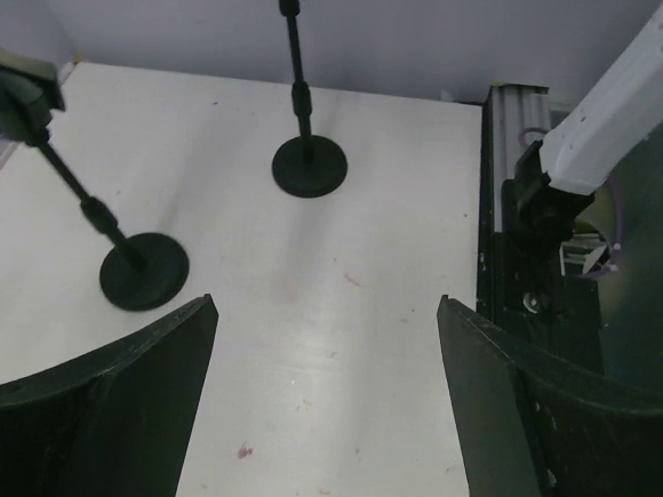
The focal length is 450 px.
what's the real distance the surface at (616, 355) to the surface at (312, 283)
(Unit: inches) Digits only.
14.5
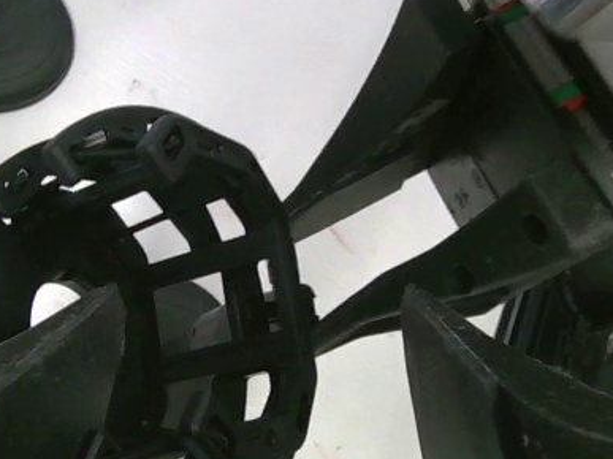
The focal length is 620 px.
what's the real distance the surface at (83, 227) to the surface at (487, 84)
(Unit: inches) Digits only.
4.5
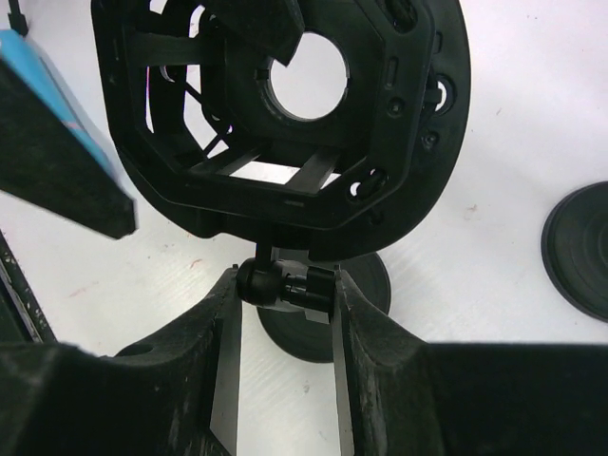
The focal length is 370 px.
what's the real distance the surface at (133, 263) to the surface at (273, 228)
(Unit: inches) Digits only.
10.6
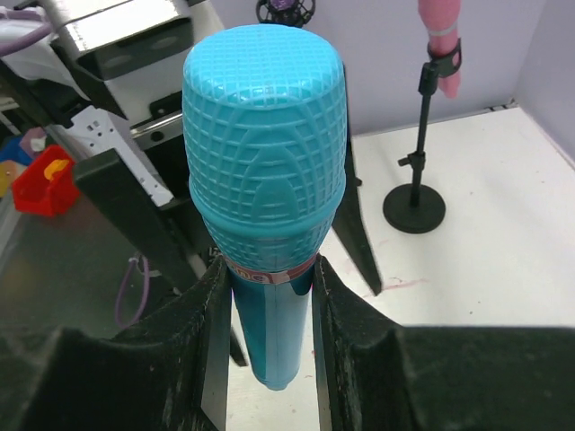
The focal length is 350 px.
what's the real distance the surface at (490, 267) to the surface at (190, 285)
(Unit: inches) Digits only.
22.3
